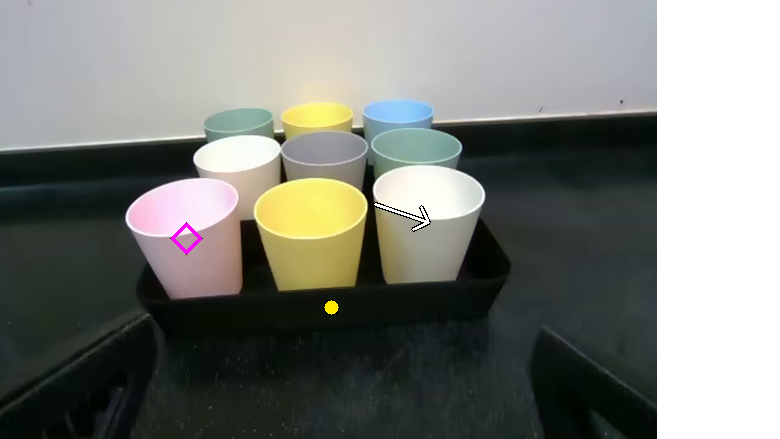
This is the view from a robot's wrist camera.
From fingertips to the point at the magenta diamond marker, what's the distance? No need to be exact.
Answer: ~176 mm
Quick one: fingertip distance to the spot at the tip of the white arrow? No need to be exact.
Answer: ~167 mm
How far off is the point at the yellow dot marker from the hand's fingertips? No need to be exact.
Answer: ~176 mm
